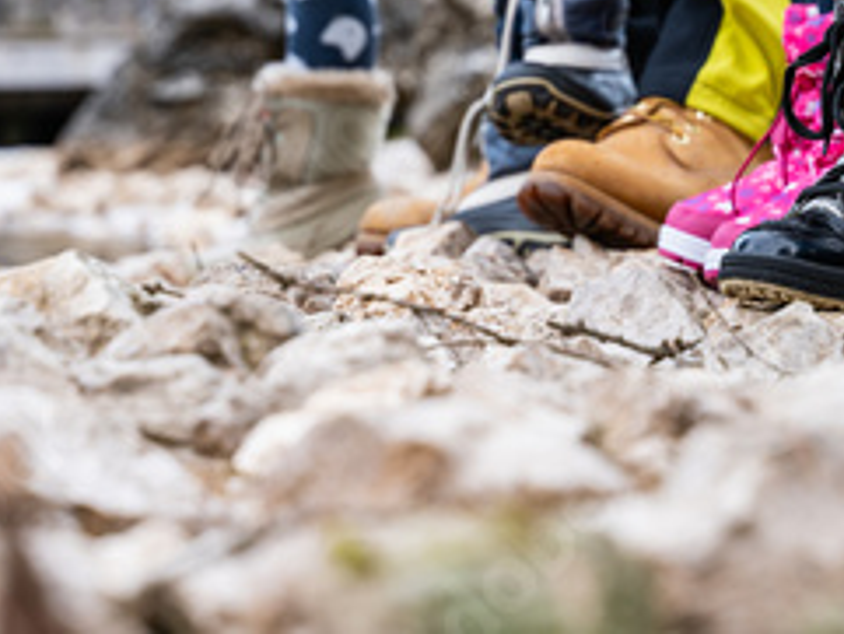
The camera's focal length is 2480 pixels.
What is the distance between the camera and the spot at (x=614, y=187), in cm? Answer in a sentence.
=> It's 167 cm away.
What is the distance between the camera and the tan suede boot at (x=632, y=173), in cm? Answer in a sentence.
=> It's 168 cm away.
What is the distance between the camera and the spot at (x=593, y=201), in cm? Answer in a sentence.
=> It's 166 cm away.
